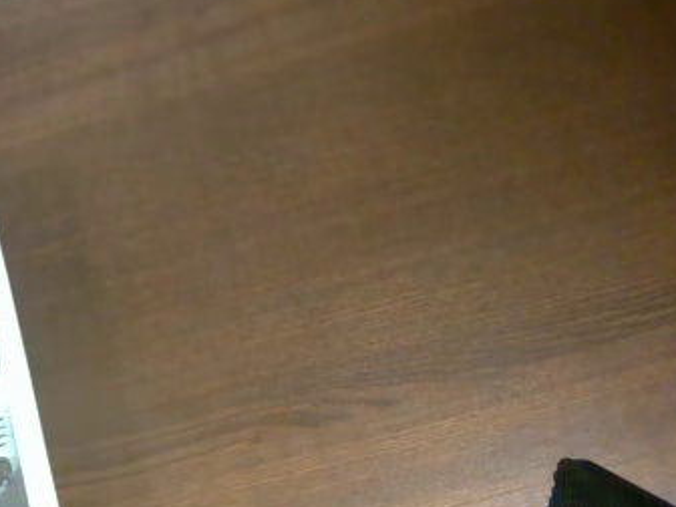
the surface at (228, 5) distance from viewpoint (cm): 53.3
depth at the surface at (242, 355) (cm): 46.5
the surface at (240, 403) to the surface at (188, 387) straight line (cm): 3.9
